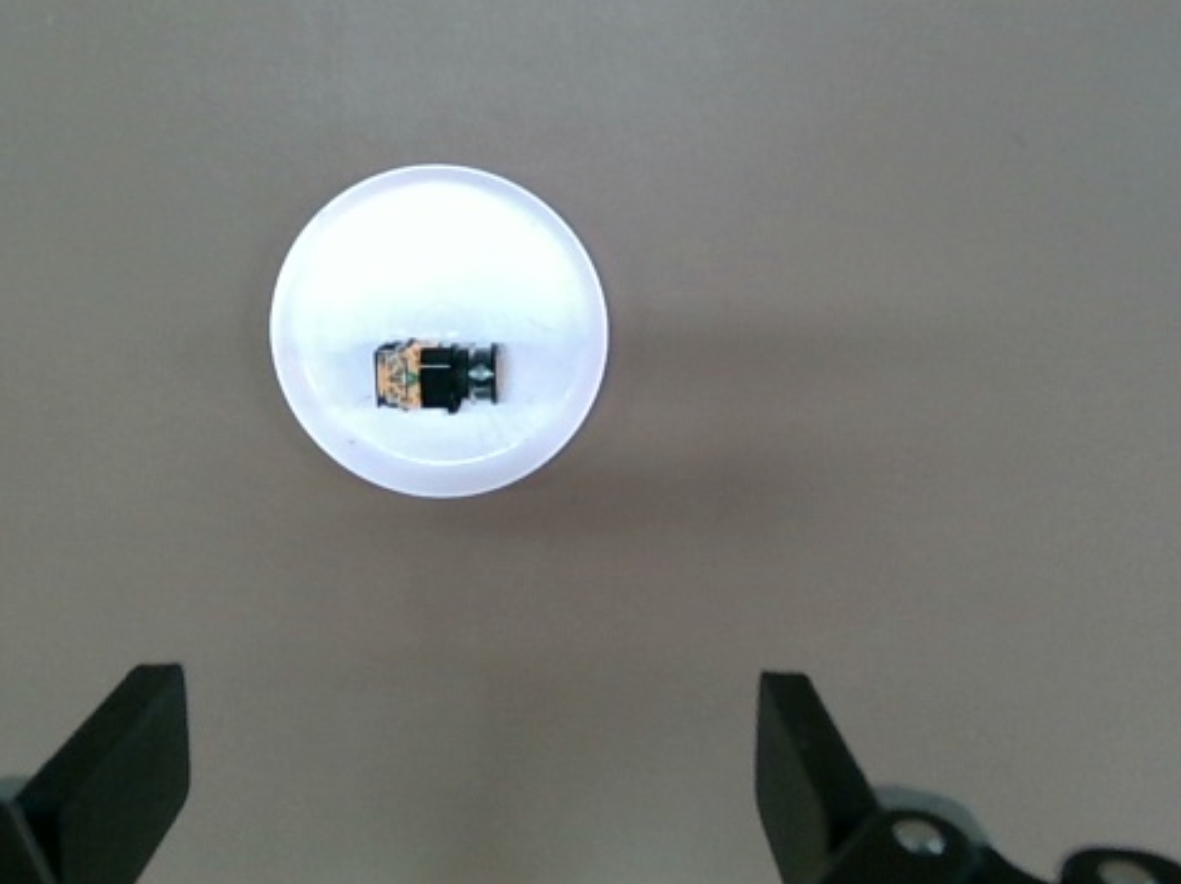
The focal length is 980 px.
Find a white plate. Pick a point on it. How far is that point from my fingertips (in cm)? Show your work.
Where the fingertips would meet: at (481, 696), depth ≈ 16.4 cm
White plate: at (446, 255), depth ≈ 53.8 cm
Ahead = object depth - fingertip depth = 53.8 - 16.4 = 37.4 cm
Right of the fingertips ≈ -4.4 cm
Down from the fingertips ≈ -10.7 cm
Distance = sqrt(ahead^2 + right^2 + down^2) = sqrt(37.4^2 + (-4.4)^2 + (-10.7)^2) = 39.1 cm
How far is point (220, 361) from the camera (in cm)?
55.6
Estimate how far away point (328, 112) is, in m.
0.530
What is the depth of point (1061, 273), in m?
0.541
